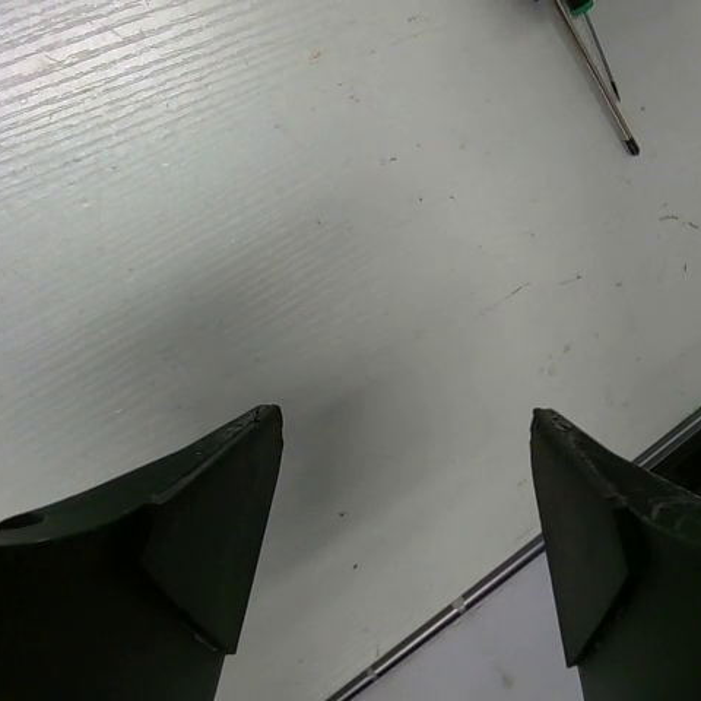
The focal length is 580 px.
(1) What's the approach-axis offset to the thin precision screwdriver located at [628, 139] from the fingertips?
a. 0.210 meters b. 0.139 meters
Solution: a.
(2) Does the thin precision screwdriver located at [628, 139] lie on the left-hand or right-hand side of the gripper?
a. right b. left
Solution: a.
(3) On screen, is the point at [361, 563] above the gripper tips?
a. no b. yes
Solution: a.
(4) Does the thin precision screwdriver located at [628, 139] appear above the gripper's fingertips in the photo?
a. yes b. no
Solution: a.
